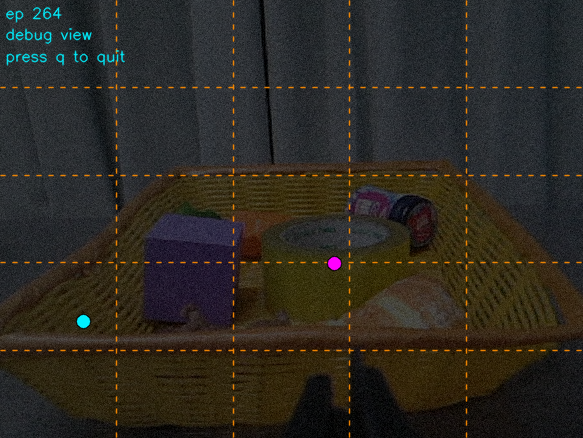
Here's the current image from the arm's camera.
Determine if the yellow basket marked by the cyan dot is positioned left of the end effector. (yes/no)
Yes
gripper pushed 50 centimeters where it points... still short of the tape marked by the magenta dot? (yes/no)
No
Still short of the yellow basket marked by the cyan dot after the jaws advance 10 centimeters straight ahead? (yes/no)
Yes
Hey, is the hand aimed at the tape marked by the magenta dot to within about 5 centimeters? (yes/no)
No
